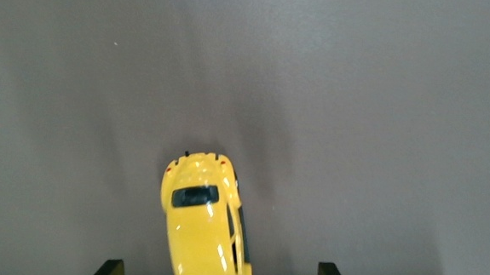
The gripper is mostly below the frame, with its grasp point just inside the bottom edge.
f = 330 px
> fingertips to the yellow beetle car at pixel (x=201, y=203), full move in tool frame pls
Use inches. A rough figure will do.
1 to the left, 1 up, 1 forward
